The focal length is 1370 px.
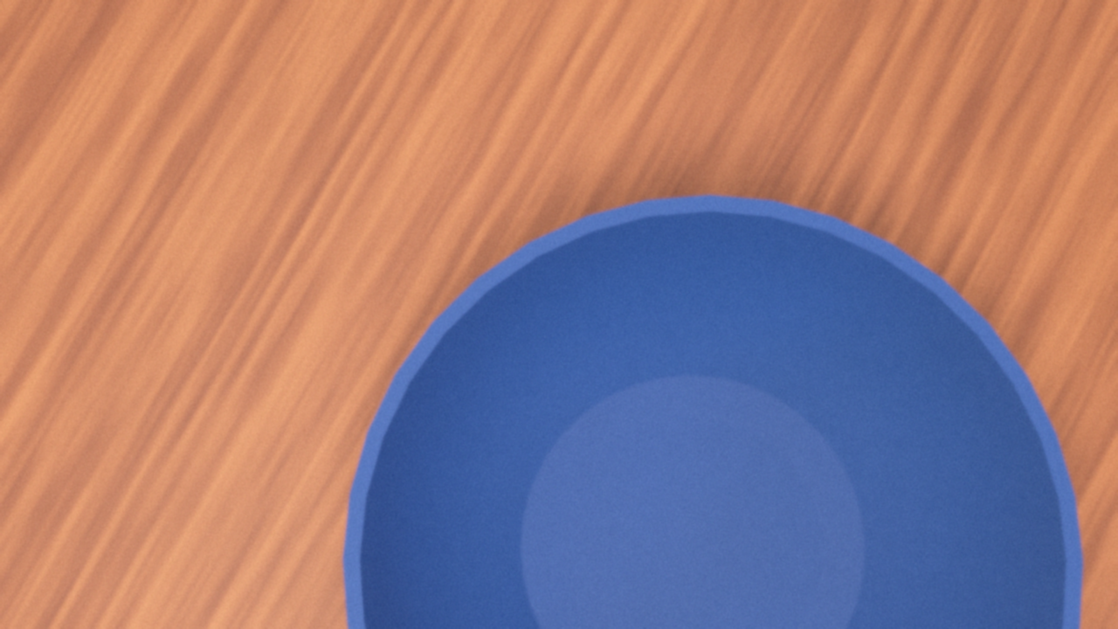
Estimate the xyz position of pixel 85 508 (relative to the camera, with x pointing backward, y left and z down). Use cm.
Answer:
(-28.3, 9.8, 4.0)

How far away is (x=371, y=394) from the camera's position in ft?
0.939

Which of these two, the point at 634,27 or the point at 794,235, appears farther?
the point at 634,27

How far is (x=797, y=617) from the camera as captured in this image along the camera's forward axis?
10.93 inches

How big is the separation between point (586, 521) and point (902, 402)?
68mm

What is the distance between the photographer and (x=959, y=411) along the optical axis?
0.261 meters

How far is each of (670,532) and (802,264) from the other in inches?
2.44

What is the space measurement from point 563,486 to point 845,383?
6.1 cm

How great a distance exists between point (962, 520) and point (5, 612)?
0.634 ft

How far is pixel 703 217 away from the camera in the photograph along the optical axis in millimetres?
251

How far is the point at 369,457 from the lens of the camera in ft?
0.802

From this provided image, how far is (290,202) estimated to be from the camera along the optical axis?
0.953 ft

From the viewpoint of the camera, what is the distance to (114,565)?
282mm

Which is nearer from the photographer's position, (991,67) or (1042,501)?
(1042,501)

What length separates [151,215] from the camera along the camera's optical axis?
29.0 cm

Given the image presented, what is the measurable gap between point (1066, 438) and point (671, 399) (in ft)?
0.273

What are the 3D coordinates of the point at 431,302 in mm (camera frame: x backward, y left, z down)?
(-288, 27, -2)

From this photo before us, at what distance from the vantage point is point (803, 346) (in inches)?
10.80

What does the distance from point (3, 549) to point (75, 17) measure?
0.113 meters

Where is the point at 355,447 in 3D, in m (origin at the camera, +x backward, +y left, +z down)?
(-0.285, 0.042, 0.028)
